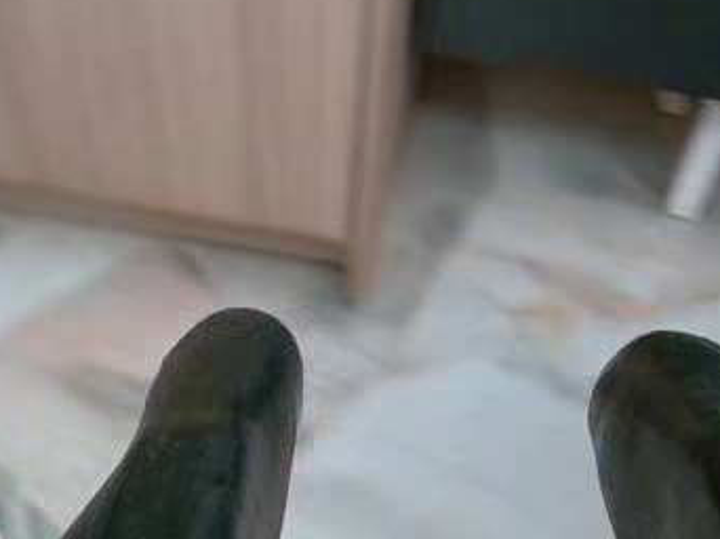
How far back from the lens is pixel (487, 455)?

815 millimeters, roughly.

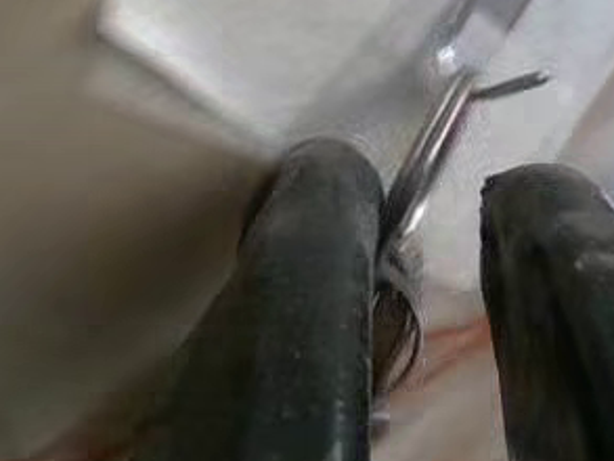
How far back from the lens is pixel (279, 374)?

63 millimeters, roughly.

